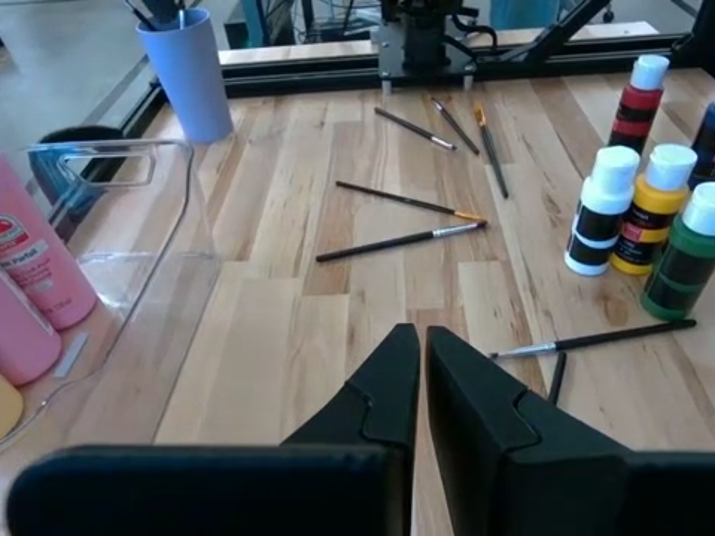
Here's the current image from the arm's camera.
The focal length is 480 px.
Find the distance between point 292,335 and the camera.
A. 18.9cm
B. 9.9cm
C. 35.8cm
Answer: C
Need the camera-distance difference: point 259,197 minus point 690,386.
A. 34.8cm
B. 19.9cm
Answer: B
Range to point 107,490?
A. 1.8cm
B. 3.5cm
Answer: B
Say the depth of point 599,268.
A. 76.3cm
B. 17.4cm
C. 36.4cm
D. 160.1cm
Answer: C
From where the camera is, is point 258,127 the more distant one compared to point 332,340?
A. No
B. Yes
Answer: B
